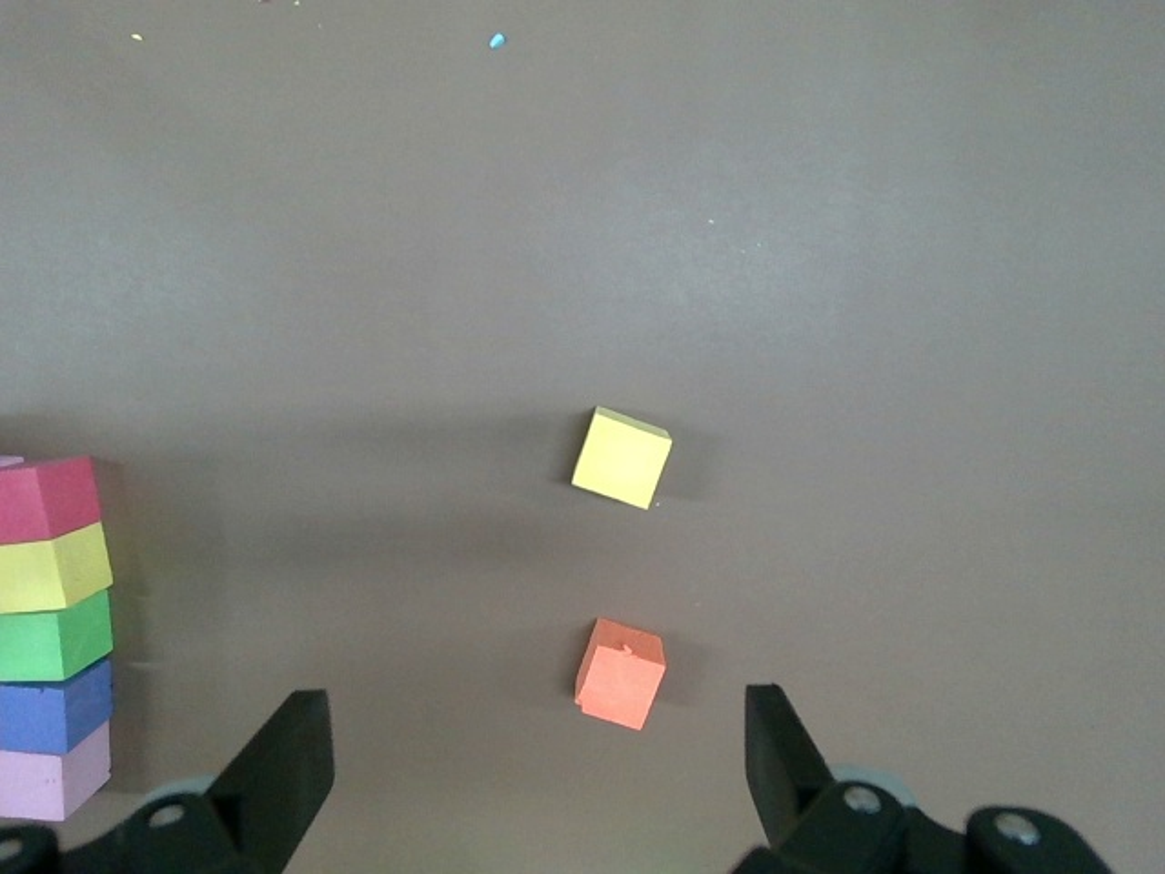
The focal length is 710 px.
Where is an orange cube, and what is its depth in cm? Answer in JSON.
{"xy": [625, 665], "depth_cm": 57.0}
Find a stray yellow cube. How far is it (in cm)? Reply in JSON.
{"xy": [625, 450], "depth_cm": 54.3}
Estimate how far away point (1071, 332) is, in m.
0.575
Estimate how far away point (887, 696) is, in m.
0.632
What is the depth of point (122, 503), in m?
0.623
